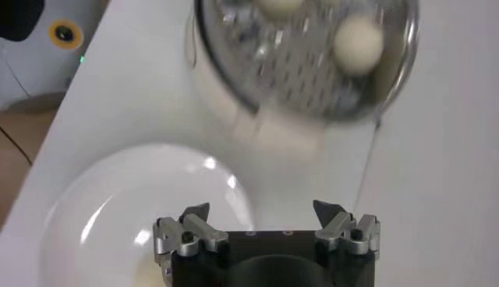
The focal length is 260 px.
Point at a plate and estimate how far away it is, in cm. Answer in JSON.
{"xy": [117, 210], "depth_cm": 38.9}
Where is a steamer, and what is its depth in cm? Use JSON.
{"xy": [303, 54], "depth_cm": 36.1}
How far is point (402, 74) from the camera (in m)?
0.341
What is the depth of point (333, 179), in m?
0.560
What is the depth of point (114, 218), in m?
0.388
